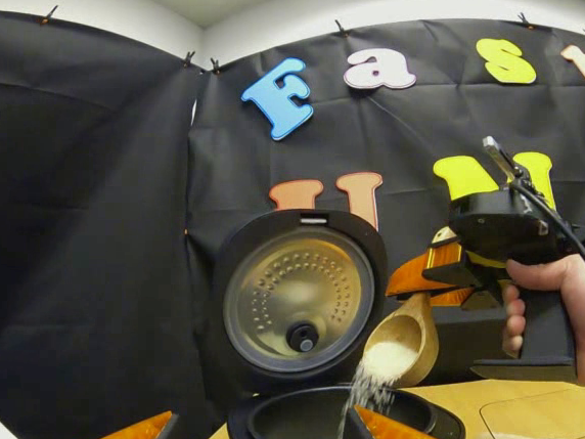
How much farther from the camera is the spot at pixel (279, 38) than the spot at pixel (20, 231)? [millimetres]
590 millimeters
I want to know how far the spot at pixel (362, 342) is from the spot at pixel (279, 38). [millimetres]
1335 millimeters
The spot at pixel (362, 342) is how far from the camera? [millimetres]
403 millimeters
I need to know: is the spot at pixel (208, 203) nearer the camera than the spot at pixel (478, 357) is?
No
